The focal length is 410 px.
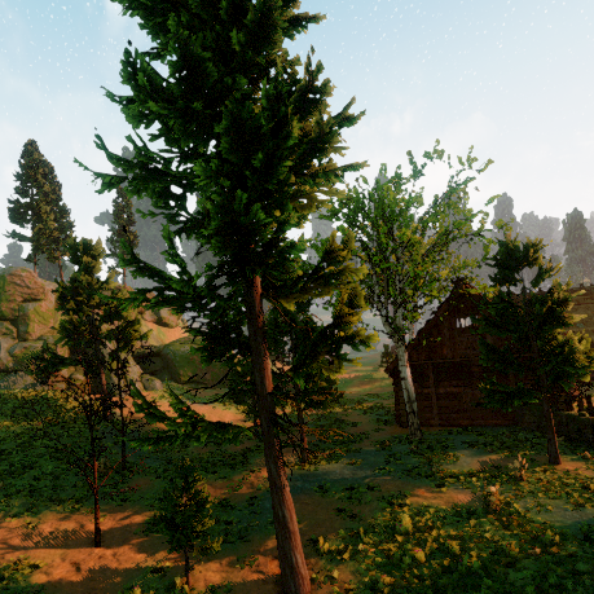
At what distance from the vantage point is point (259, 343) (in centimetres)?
1144

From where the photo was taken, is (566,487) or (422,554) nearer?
(422,554)

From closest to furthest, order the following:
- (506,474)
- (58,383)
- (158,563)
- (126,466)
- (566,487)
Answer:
(158,563) < (566,487) < (506,474) < (126,466) < (58,383)

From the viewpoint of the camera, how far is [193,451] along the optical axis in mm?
22552

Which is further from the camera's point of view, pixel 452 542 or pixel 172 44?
pixel 452 542

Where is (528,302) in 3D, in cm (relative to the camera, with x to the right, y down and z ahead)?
(892, 28, 1668)

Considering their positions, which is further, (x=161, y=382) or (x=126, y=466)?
(x=161, y=382)

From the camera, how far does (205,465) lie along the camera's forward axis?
19591 millimetres

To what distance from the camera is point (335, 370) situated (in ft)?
38.0

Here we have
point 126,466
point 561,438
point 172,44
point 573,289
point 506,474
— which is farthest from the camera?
point 573,289

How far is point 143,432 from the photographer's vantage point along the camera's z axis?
24787 mm

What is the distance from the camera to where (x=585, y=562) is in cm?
1014

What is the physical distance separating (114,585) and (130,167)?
12.3 m

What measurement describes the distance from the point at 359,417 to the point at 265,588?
17749 millimetres

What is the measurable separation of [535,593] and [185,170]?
14.9 meters

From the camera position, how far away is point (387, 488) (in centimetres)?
1549

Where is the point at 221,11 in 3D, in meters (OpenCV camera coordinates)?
(-1.65, -6.12, 9.22)

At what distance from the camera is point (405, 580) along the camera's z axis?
1065cm

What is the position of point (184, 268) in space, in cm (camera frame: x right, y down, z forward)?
(-276, -66, 994)

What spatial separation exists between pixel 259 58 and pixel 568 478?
16373mm

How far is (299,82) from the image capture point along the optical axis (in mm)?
10146

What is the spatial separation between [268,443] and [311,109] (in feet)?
29.2

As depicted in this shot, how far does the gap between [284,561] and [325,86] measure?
39.5 ft
